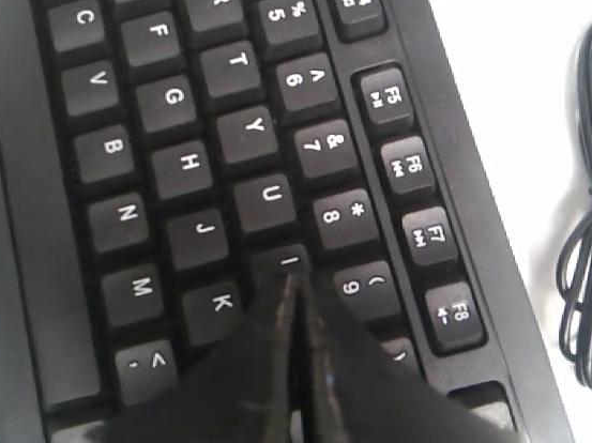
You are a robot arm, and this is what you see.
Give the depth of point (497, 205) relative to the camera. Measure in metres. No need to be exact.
0.14 m
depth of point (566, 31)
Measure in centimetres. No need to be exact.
16 cm
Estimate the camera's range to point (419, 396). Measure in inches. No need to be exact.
3 in
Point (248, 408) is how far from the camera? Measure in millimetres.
65 mm
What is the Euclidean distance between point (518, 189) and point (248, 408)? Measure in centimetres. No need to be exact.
12 cm
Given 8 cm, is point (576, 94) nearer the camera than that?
no
